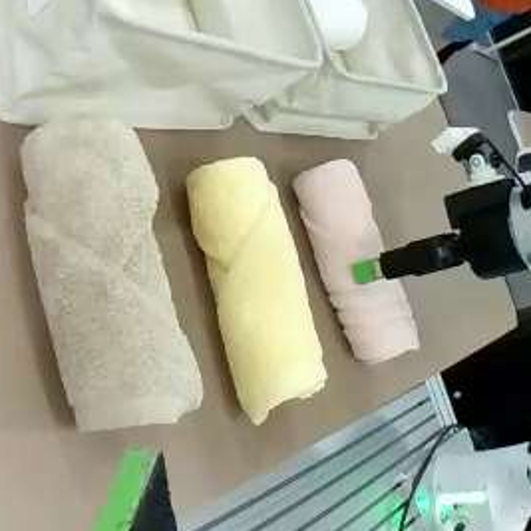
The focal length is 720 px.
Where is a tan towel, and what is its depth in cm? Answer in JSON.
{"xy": [126, 358], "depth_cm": 42.2}
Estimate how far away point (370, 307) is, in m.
0.746
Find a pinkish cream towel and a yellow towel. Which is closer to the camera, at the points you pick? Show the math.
Pinkish cream towel: at (372, 311), depth: about 74.7 cm
Yellow towel: at (235, 211), depth: about 58.6 cm
Depths: 58.6 < 74.7
Closer: yellow towel
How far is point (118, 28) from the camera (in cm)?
43.7
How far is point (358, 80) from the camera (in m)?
0.727
